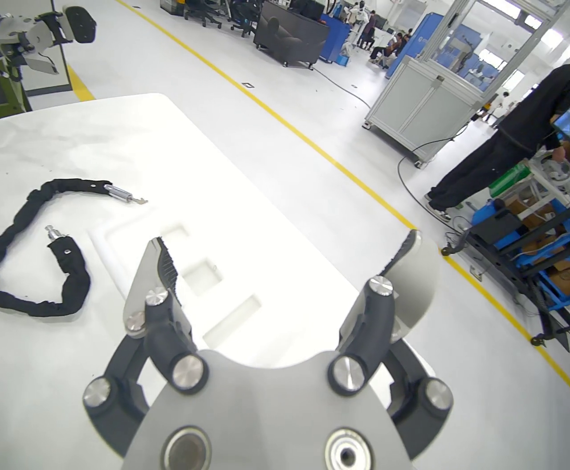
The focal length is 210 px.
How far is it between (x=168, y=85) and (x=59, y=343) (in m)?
2.37

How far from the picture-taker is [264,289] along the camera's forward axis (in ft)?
1.14

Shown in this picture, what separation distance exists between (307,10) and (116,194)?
4.45 meters

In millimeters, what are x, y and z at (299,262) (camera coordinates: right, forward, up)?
(54, 434, -67)

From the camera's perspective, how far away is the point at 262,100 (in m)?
2.31

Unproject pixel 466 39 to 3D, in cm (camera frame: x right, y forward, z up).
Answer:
(219.0, 202.1, 214.9)

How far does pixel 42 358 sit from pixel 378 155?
9.366ft

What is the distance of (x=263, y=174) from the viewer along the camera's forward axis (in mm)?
1560

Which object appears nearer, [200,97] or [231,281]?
[231,281]

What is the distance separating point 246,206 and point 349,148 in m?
2.17

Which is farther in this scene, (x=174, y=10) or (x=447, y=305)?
(x=174, y=10)

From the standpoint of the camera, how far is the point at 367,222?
1.60m

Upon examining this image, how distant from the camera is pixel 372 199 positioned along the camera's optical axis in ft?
5.92

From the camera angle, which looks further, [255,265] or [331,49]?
[331,49]

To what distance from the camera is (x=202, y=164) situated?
0.51m

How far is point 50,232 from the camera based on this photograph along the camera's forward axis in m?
0.33

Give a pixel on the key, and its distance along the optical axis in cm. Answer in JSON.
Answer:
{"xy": [141, 200], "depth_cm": 41.0}

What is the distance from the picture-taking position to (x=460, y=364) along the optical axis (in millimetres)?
1139
